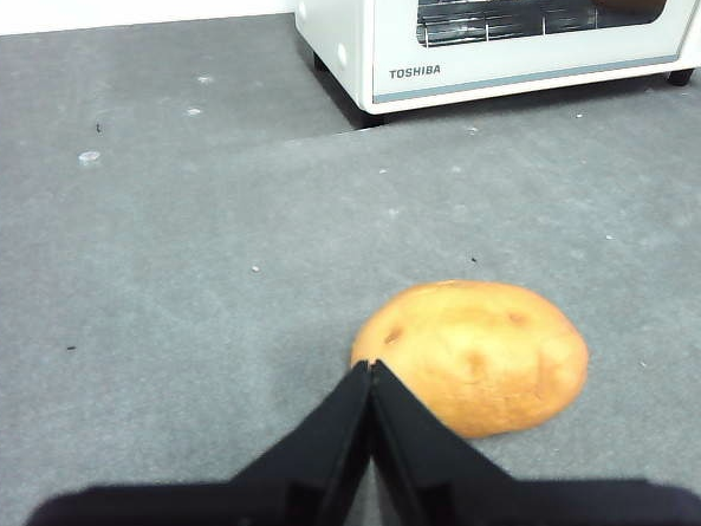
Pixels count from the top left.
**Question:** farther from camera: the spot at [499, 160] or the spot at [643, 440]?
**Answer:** the spot at [499, 160]

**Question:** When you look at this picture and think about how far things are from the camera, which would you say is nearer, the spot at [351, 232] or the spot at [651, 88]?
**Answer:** the spot at [351, 232]

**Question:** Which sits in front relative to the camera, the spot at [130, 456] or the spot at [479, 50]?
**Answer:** the spot at [130, 456]

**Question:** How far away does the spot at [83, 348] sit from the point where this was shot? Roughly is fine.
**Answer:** 268 mm

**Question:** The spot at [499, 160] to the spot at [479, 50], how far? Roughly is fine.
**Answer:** 88 mm

